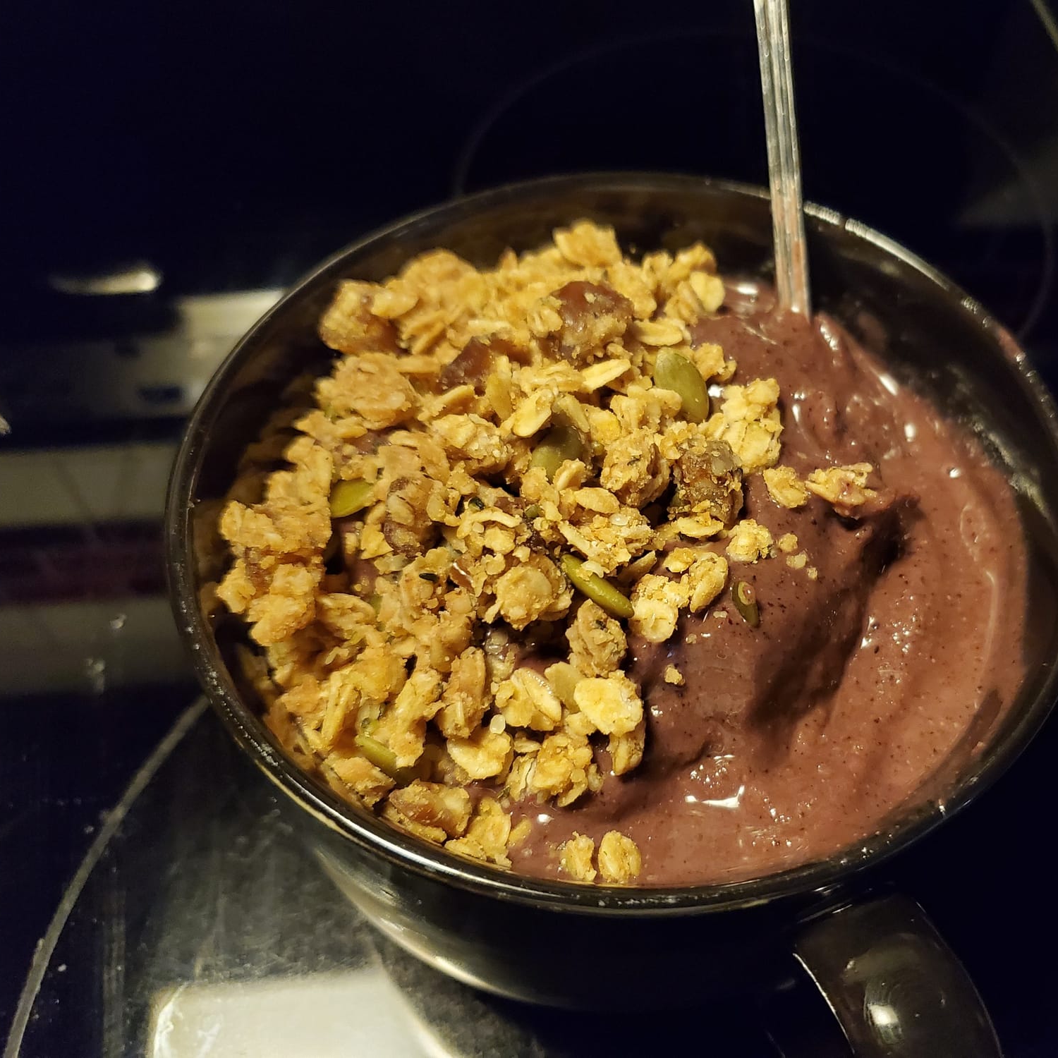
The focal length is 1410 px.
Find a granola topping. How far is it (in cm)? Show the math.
Location: (540, 549)
Edges: (269, 729), (783, 374)
Apparent size = √((783 − 269)² + (729 − 374)²) = 625 px
Real size ≈ 7.8 cm
Distance from the camera = focal length × real size / apparent size = 1410 × 7.8 / 625 = 17.6 cm
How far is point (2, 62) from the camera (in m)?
0.233
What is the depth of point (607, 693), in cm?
16.3
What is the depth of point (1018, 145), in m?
0.249
